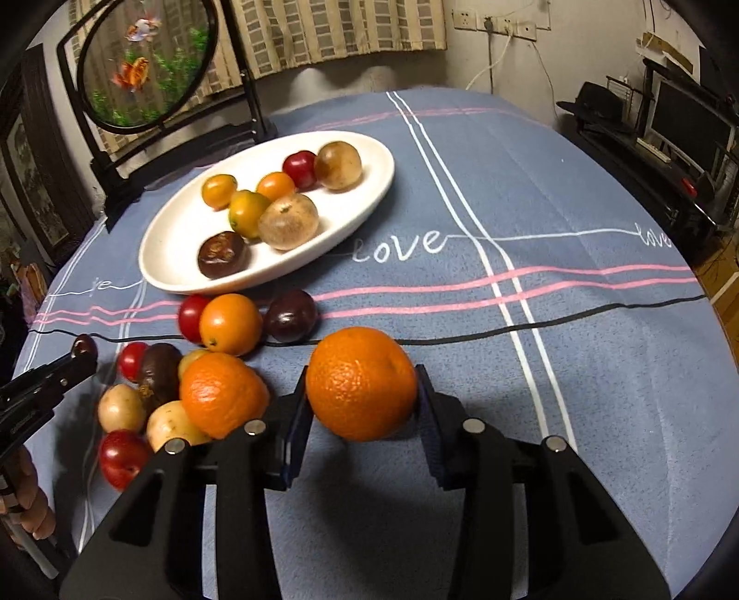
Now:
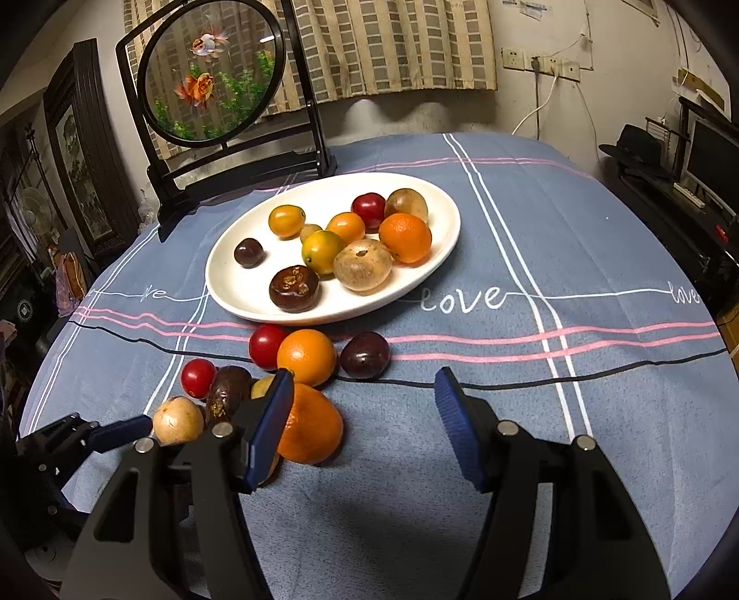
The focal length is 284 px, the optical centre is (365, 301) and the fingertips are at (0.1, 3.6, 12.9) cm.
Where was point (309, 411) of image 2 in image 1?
[225, 381]
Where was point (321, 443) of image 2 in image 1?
[240, 416]
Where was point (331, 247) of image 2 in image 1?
[255, 207]
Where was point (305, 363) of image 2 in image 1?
[224, 330]
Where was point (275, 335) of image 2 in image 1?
[199, 305]
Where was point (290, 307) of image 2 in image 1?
[216, 275]
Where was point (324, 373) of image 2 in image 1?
[249, 340]
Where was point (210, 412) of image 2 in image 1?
[141, 395]
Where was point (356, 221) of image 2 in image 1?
[284, 180]
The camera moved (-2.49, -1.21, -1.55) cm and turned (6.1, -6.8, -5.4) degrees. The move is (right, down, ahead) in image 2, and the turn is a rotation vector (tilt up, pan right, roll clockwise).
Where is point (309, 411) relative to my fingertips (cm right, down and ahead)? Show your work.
In image 1: (225, 381)
Lens distortion: too large to triangulate
Estimated depth ≈ 12.7 cm
Right of the camera ≈ -2.7 cm
Down from the camera ≈ 5.3 cm
Offset = (right, down, depth) − fingertips = (-2.7, 5.3, 12.7) − (0.1, 3.6, 12.9) = (-2.8, 1.7, -0.2) cm
Between the fingers? maybe
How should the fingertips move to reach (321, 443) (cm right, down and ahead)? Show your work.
In image 1: (240, 416)
Lens distortion: too large to triangulate
Estimated depth ≈ 12.3 cm
Right of the camera ≈ -2.1 cm
Down from the camera ≈ 6.8 cm
Offset = (right, down, depth) − fingertips = (-2.1, 6.8, 12.3) − (0.1, 3.6, 12.9) = (-2.2, 3.2, -0.6) cm
Between the fingers? no
